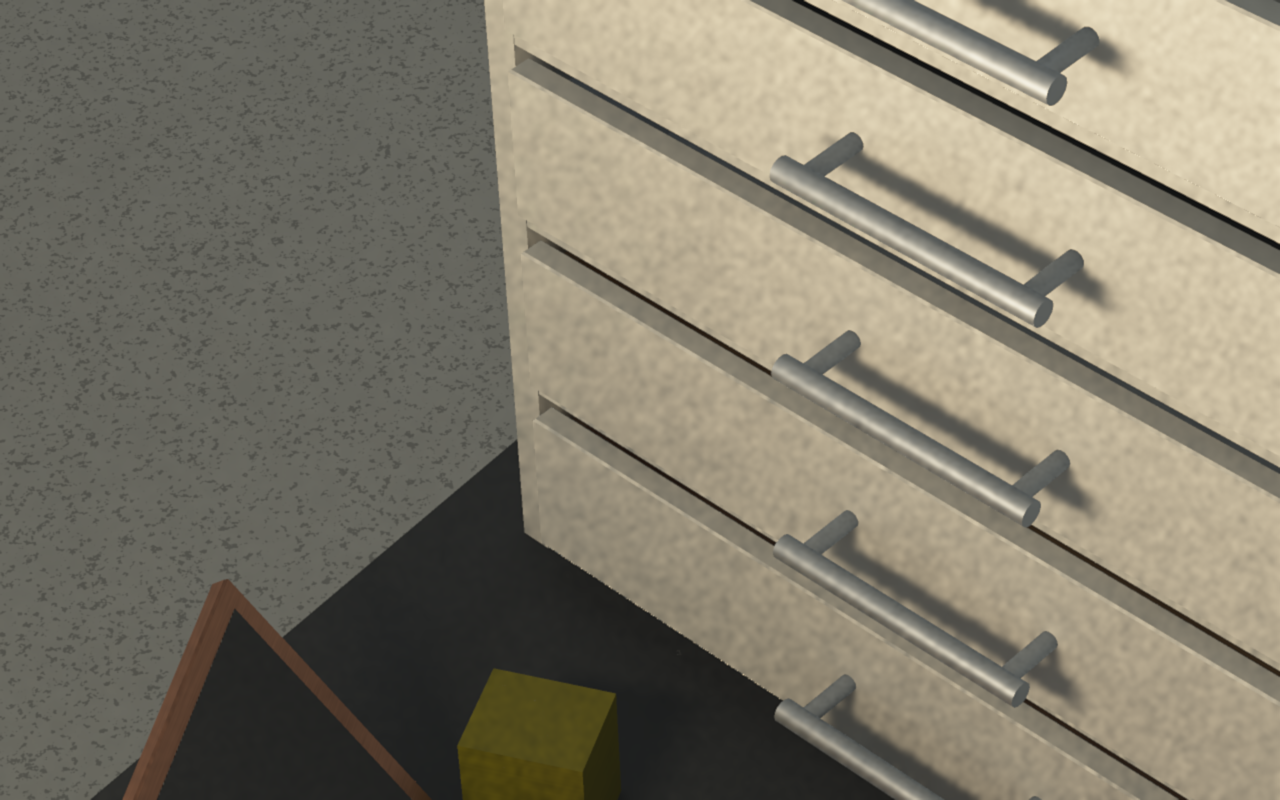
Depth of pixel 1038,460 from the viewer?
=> About 128 centimeters
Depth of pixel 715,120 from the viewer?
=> About 131 centimeters
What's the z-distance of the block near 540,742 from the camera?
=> About 143 centimeters
